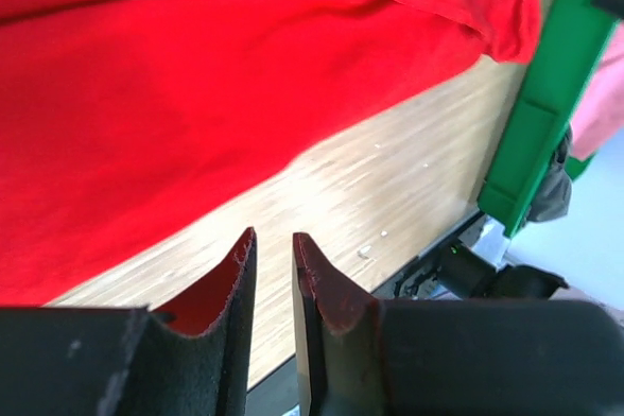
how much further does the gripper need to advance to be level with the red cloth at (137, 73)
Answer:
The red cloth at (137, 73): 0.062m.
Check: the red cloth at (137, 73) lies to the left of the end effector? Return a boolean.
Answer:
True
